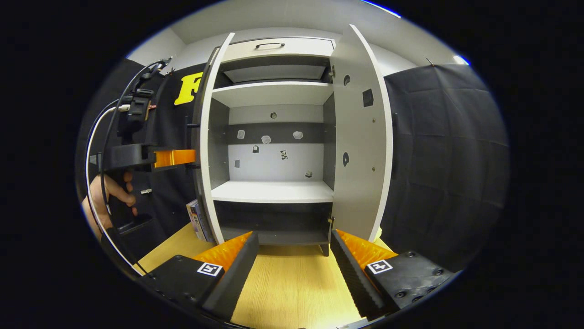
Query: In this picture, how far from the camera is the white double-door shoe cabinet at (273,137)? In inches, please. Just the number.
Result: 27.4
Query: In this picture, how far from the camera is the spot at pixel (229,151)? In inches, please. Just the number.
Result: 27.5
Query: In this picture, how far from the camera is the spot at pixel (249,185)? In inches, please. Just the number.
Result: 24.5
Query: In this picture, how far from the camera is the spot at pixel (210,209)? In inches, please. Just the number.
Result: 13.0
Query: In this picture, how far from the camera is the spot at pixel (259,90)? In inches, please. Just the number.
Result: 18.8
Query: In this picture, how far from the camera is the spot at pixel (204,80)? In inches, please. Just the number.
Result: 13.9
